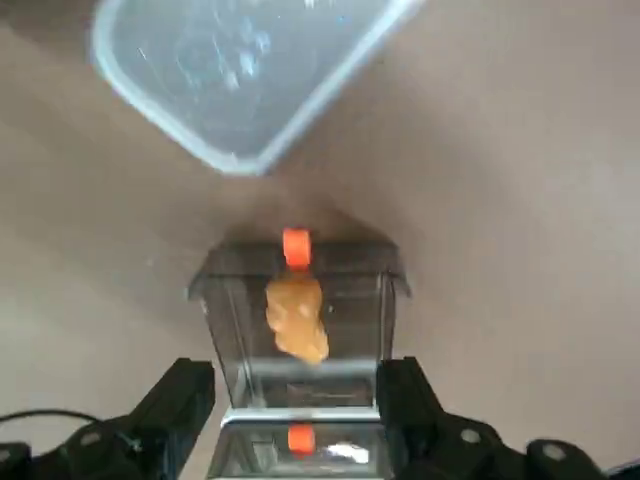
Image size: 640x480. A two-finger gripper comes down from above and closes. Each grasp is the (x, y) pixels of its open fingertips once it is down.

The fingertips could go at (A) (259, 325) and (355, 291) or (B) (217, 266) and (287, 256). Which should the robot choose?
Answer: A

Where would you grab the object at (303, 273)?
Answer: [[256, 293], [339, 288]]

